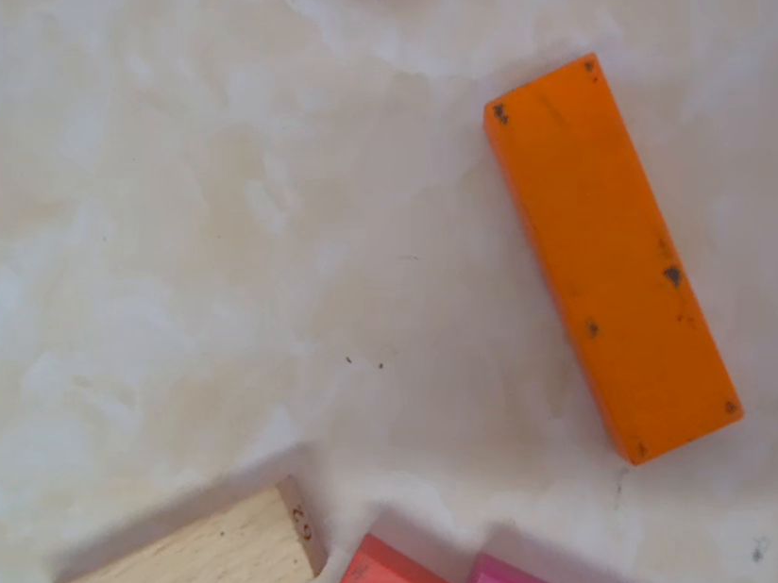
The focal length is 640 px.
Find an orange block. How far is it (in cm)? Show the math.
Pixel: (617, 278)
Endpoints: (534, 81), (685, 443)
Size in pixels = √((685 - 534)² + (443 - 81)²) = 392 px
Real size ≈ 8.9 cm
Distance from the camera = focal length × real size / size in pixels = 640 × 8.9 / 392 = 14.5 cm
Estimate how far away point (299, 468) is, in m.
0.172
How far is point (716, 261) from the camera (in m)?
0.164
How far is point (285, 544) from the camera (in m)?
0.159
